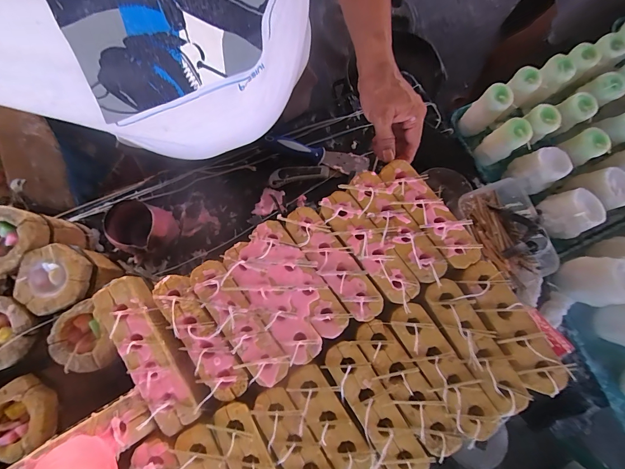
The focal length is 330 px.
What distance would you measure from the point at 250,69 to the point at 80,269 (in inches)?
14.26

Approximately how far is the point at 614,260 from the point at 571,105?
0.32m

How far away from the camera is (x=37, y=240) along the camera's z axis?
0.47 m

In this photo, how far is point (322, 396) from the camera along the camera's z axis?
0.39m

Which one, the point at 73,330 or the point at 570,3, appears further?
the point at 570,3

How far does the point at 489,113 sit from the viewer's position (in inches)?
26.56

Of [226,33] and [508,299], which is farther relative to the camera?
[508,299]

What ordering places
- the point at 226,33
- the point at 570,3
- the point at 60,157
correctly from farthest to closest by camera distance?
the point at 570,3 → the point at 60,157 → the point at 226,33

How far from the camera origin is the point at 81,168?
3.248 ft

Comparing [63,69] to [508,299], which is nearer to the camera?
[63,69]

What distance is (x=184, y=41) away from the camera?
257mm

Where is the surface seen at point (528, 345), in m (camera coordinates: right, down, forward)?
(0.250, 0.128, 0.400)

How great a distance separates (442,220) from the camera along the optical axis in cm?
43.4

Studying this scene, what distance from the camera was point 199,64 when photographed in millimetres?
287

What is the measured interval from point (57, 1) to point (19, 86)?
8.2 cm

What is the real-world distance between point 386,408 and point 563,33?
1182 millimetres

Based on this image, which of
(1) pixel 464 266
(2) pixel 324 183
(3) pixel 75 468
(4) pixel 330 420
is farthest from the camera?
(2) pixel 324 183

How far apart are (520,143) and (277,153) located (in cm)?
45.6

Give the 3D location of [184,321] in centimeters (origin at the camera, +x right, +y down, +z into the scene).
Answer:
(-15.3, 10.4, 39.6)

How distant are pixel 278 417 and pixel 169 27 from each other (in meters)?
0.39

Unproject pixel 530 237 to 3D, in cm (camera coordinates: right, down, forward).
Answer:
(36.4, 0.5, 57.5)

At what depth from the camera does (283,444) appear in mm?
379

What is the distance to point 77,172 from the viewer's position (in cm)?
98.0
